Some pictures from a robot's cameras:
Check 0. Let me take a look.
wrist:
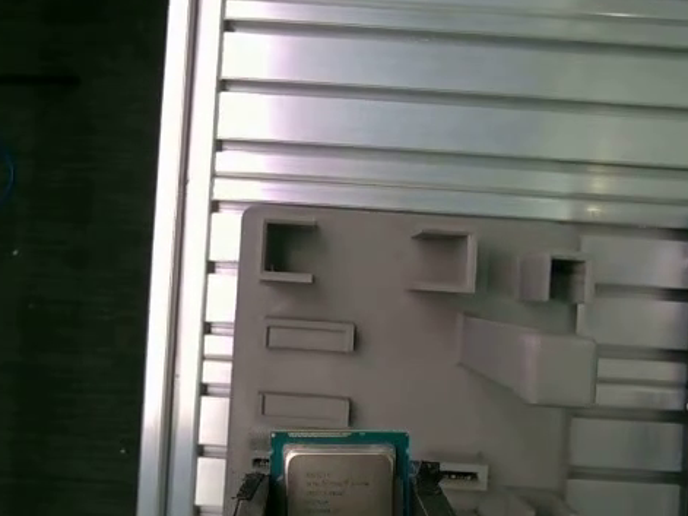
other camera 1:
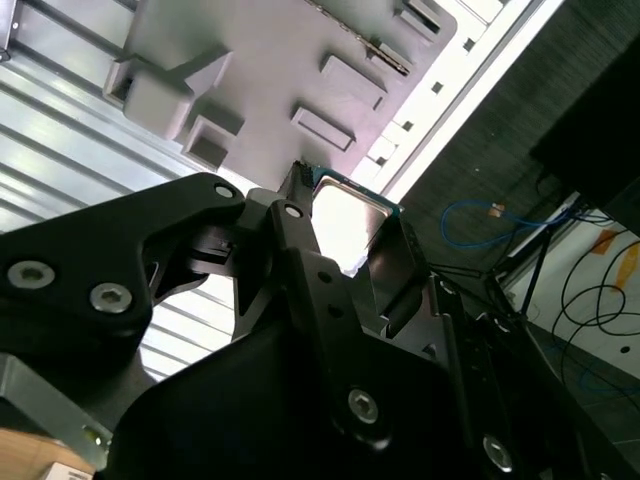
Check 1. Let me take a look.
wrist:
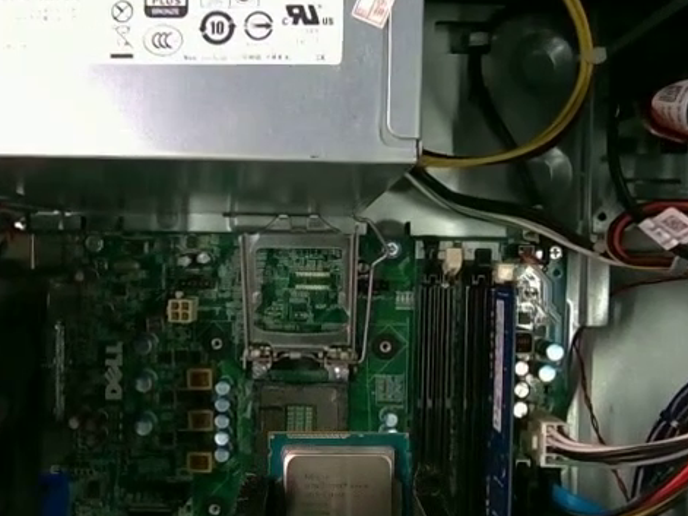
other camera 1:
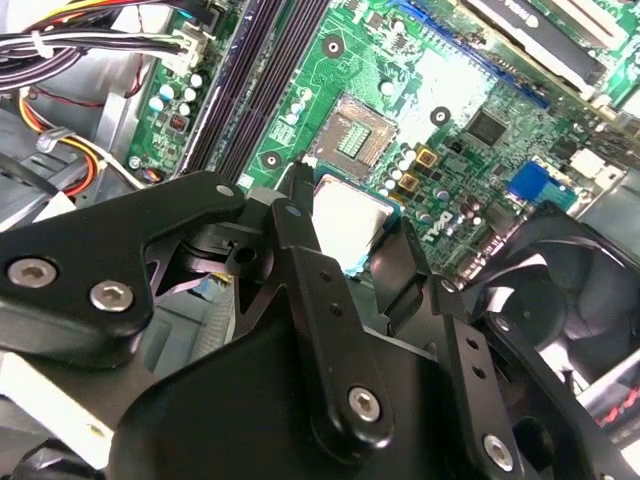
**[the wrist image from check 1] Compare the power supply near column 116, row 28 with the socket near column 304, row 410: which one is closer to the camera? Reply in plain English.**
The closer one is the power supply.

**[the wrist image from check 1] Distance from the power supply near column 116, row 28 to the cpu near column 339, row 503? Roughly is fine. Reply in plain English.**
Looks like 124 mm.

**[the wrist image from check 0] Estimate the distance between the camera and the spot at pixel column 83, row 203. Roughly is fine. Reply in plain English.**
Approximately 1203 mm.

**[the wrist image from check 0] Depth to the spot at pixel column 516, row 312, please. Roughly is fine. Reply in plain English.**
Looks like 378 mm.

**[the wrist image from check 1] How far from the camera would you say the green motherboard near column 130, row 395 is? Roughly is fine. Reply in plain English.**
252 mm, roughly.

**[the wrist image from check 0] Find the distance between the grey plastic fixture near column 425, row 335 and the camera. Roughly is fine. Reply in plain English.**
The grey plastic fixture near column 425, row 335 sits about 374 mm away.

